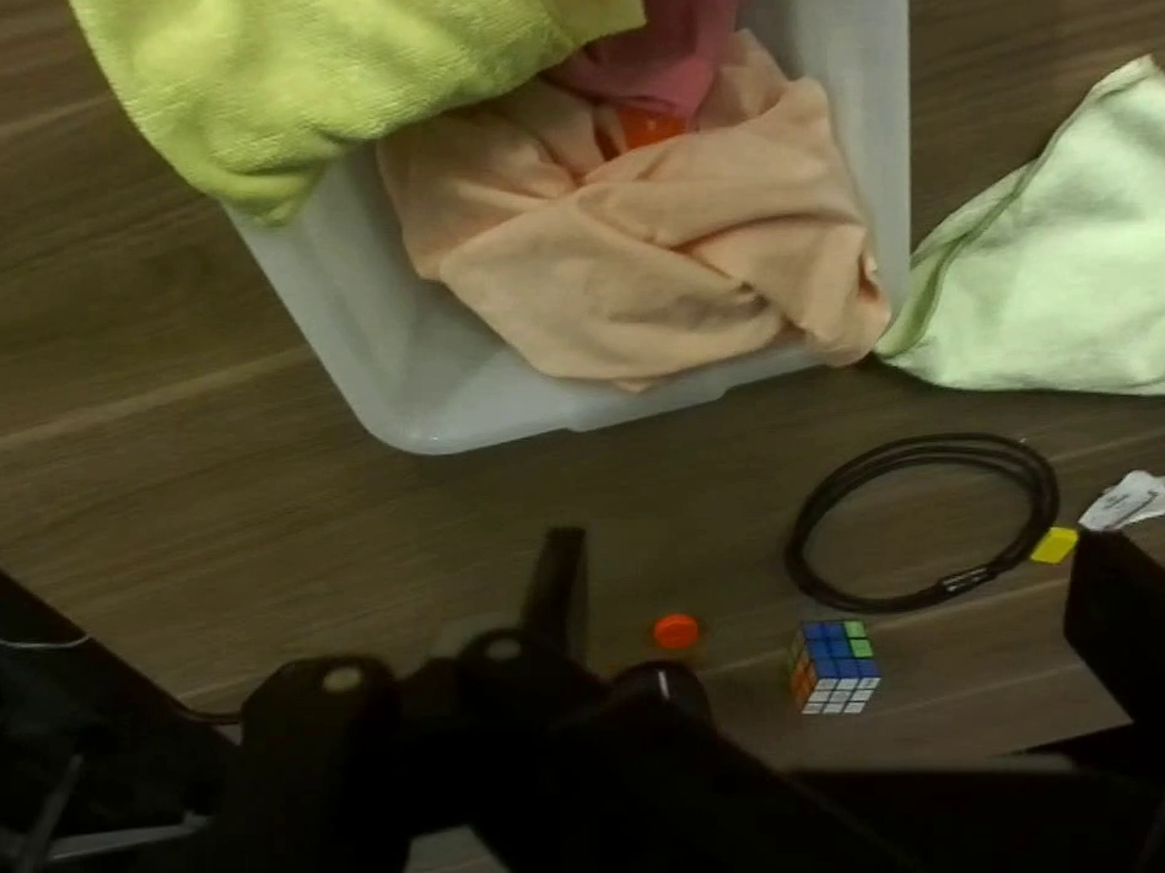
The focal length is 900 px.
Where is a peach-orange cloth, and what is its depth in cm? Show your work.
Location: (661, 254)
Endpoints: (442, 281), (851, 184)
Size in the image = √((851 − 442)² + (281 − 184)²) = 420 px
True size ≈ 19.5 cm
Depth = focal length × true size ÷ size in the image = 900 × 19.5 ÷ 420 = 41.8 cm
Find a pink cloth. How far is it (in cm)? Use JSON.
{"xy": [650, 66], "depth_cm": 38.2}
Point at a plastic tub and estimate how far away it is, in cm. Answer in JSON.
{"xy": [442, 392], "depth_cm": 46.0}
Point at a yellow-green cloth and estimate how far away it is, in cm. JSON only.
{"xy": [1157, 267], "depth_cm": 52.8}
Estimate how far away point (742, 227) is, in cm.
38.9
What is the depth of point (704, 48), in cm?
38.1
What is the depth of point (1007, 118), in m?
0.476
